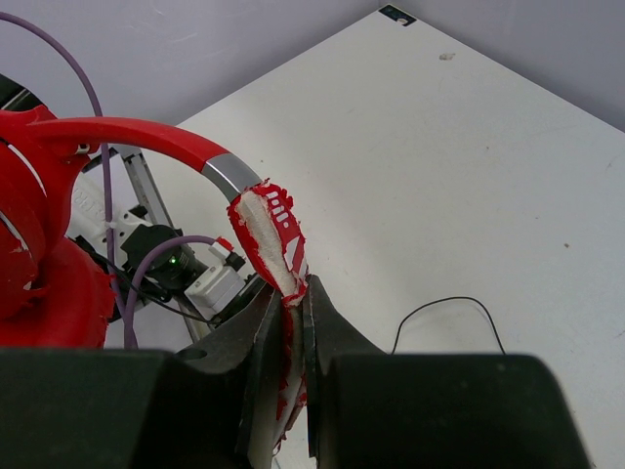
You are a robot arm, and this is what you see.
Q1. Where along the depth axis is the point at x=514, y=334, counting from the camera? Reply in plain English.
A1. It's about 48 cm away.

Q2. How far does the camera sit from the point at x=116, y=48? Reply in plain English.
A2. 74 cm, roughly.

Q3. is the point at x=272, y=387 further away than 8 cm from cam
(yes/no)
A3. Yes

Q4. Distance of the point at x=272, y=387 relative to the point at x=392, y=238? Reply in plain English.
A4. Straight line: 51 cm.

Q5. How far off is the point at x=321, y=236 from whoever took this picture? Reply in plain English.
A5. That's 63 cm.

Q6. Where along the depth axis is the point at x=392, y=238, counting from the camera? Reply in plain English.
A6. Depth: 60 cm.

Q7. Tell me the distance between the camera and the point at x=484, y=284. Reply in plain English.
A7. It's roughly 53 cm from the lens.

